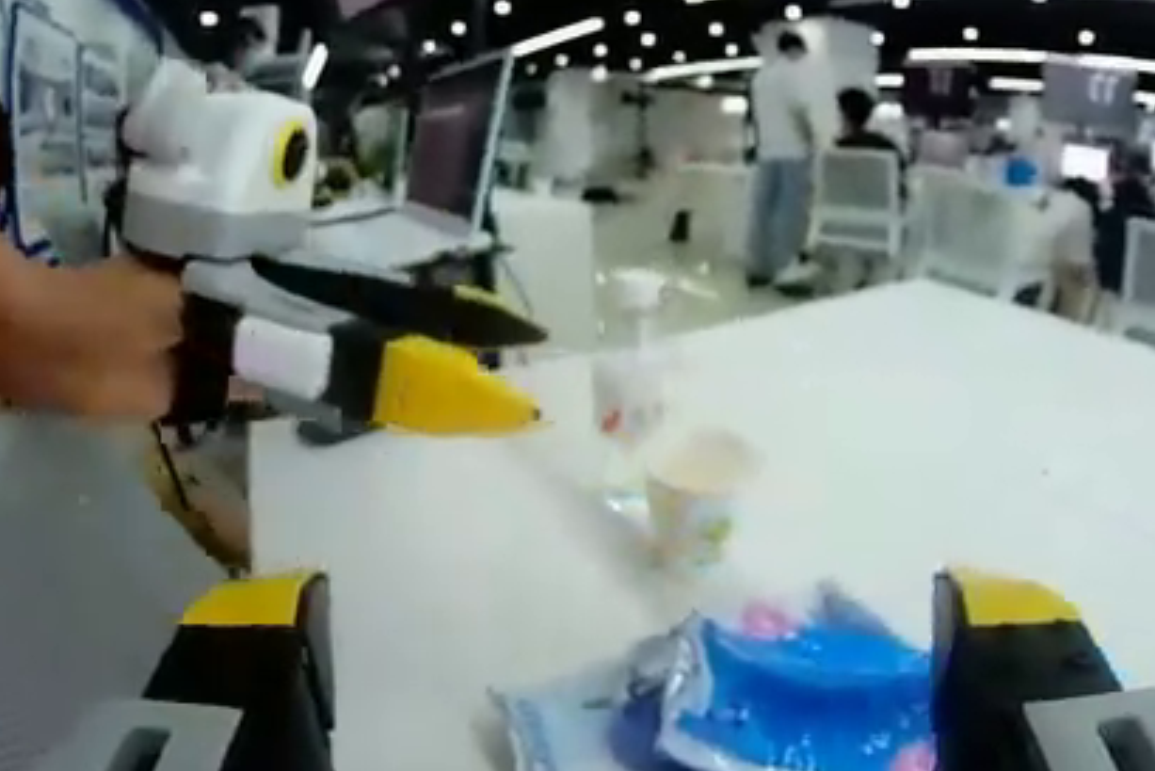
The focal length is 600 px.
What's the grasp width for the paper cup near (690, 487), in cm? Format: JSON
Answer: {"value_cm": 5.4}
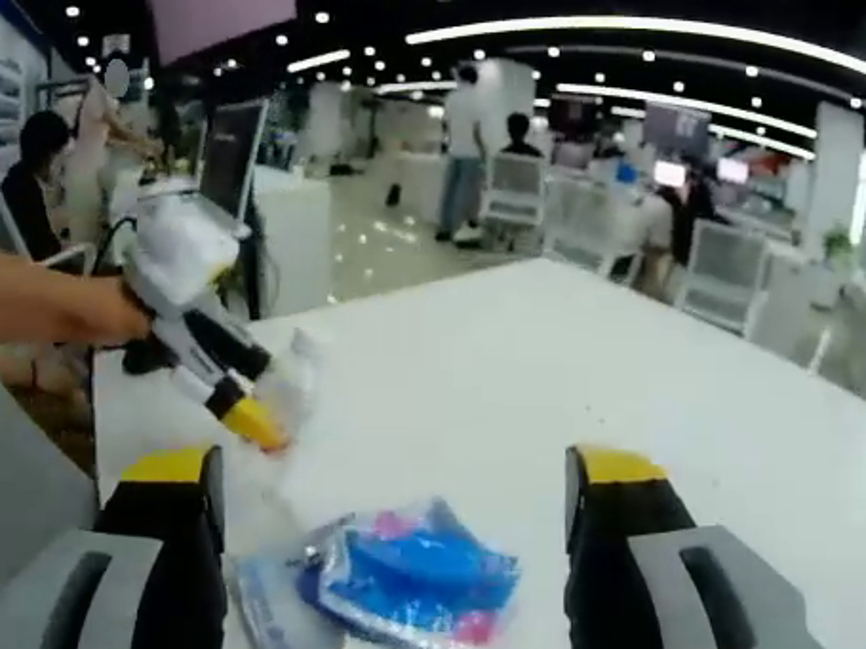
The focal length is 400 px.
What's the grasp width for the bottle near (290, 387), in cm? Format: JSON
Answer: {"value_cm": 4.3}
